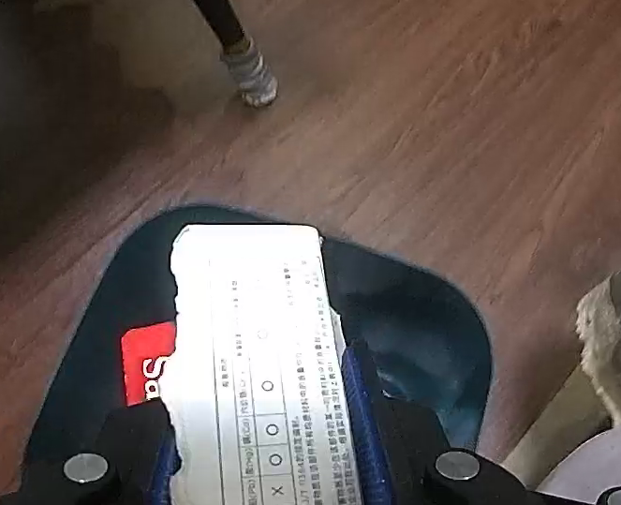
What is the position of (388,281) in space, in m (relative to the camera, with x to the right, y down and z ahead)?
(0.045, 0.017, 0.330)

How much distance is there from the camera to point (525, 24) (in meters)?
0.734

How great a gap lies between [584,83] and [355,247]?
55.7 centimetres

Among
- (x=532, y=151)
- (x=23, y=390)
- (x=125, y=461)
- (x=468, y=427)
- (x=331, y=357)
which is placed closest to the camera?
(x=125, y=461)

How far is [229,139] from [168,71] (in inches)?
5.98

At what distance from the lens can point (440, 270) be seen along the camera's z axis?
0.603 m

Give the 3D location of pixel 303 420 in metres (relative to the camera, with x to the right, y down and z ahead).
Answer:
(-0.001, 0.029, 0.098)

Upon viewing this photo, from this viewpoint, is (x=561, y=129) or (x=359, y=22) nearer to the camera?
(x=561, y=129)

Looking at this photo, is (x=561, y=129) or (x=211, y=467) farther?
(x=561, y=129)

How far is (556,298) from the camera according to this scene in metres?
0.579

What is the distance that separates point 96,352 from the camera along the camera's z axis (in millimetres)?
325

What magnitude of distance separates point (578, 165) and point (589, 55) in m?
0.193

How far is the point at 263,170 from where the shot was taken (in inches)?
26.21

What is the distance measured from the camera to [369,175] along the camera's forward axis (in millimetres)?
654

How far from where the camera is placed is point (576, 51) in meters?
0.710

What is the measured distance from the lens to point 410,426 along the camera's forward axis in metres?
0.095

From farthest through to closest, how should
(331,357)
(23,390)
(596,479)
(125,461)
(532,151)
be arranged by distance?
(532,151)
(23,390)
(596,479)
(331,357)
(125,461)

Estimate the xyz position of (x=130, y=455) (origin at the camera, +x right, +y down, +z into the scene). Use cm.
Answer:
(-2.9, 3.3, 8.6)

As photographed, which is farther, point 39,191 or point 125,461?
point 39,191

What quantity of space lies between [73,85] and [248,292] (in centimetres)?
75.4

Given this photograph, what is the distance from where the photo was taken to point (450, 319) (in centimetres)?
32.3

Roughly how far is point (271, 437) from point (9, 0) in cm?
103.2
